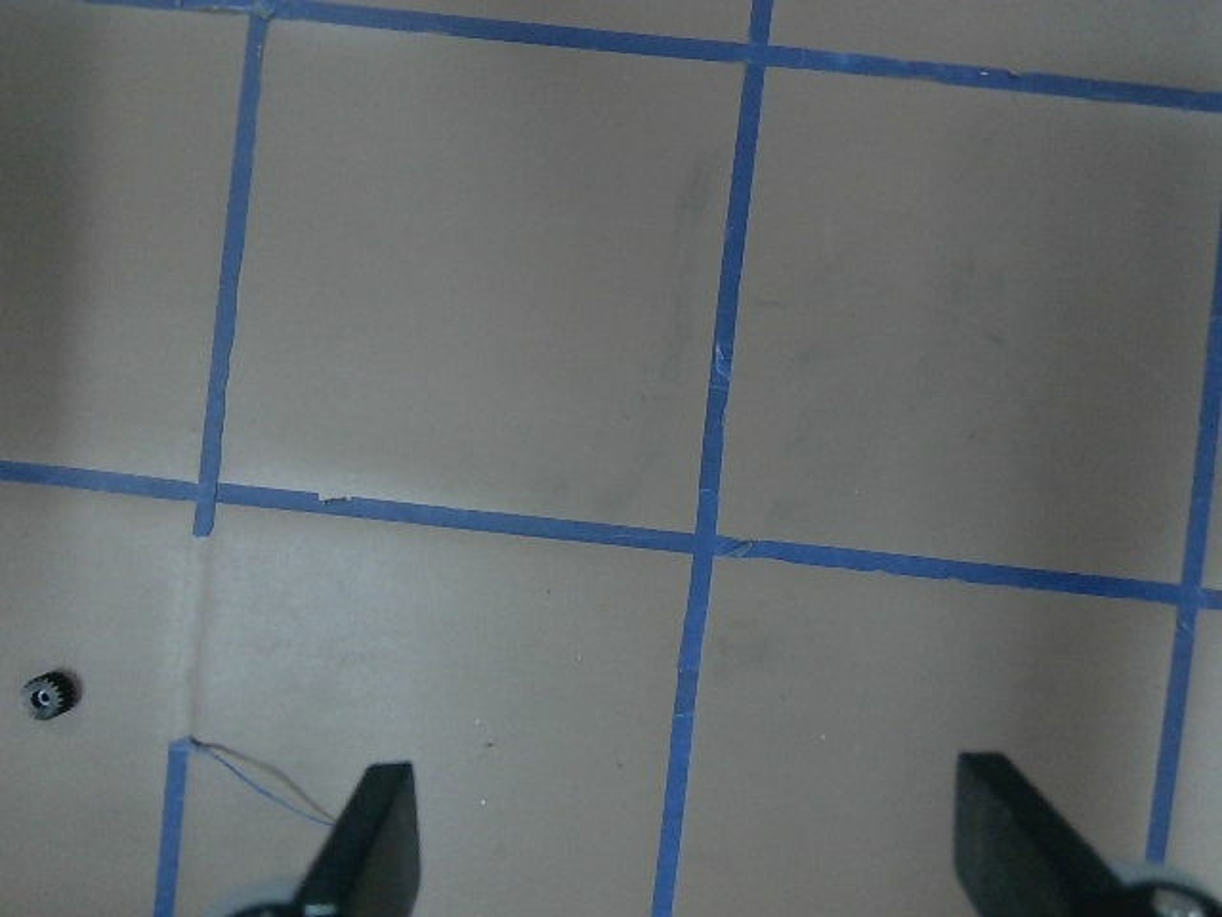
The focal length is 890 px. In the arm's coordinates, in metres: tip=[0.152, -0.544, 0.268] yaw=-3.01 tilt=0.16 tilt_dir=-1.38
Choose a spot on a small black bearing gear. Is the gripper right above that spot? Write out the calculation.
Small black bearing gear: pixel (48, 696)
Going straight down, the gripper lands at: (648, 603)
Offset right in the image ≈ -0.298 m
Offset up in the image ≈ -0.040 m
Image right, in the arm's axes = (cos(yaw), sin(yaw)) = (cos(-3.01), sin(-3.01)) = (-0.991, -0.131)
Image up, in the arm's axes = (-sin(yaw), cos(yaw)) = (0.131, -0.991)
Move = offset right × image right + offset up × image up = -0.298 × (-0.991, -0.131) + (-0.040) × (0.131, -0.991) = (0.290, 0.079) m
Target = tip + move = (0.152, -0.544) + (0.290, 0.079) = (0.442, -0.465) m
Length of the move = √(0.290² + 0.079²) = 0.301 m
Lined up (within 0.02 m)? 0.301 ≥ 0.02, so no
